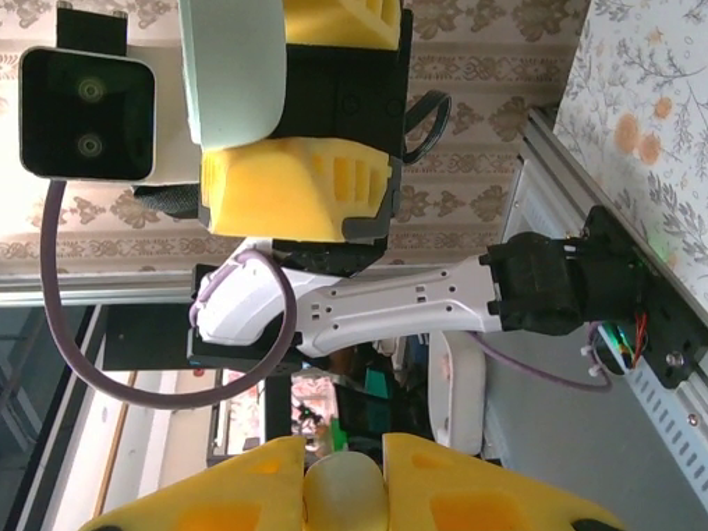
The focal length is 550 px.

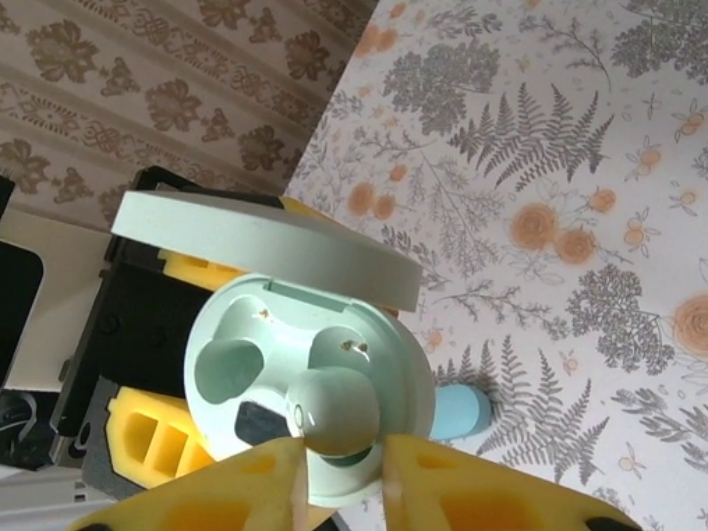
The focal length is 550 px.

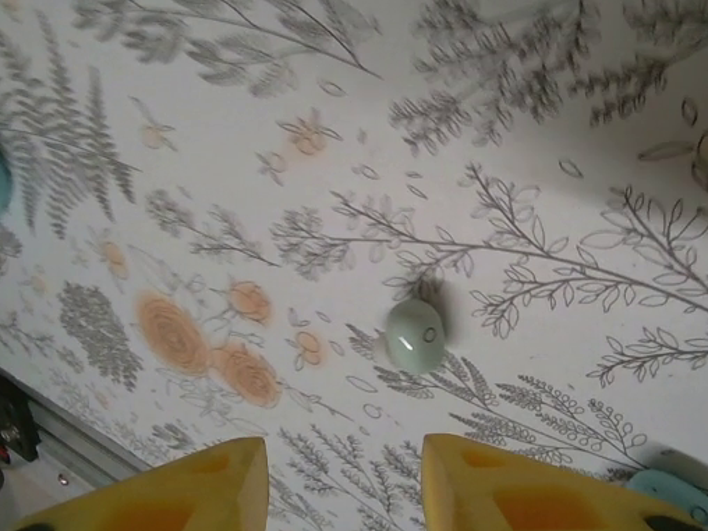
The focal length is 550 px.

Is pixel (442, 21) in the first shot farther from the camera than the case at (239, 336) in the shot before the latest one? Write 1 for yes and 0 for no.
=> 1
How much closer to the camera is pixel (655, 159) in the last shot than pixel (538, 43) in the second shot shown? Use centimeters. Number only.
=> 38.7
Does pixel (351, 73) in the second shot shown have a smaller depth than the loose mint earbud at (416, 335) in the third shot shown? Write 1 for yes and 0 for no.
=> 0
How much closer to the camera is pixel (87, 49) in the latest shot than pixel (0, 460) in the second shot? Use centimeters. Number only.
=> 10.5
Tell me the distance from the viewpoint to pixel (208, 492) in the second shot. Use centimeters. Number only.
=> 7.1
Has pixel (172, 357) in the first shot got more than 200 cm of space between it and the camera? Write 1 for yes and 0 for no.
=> 0
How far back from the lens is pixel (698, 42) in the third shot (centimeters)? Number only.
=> 9.8
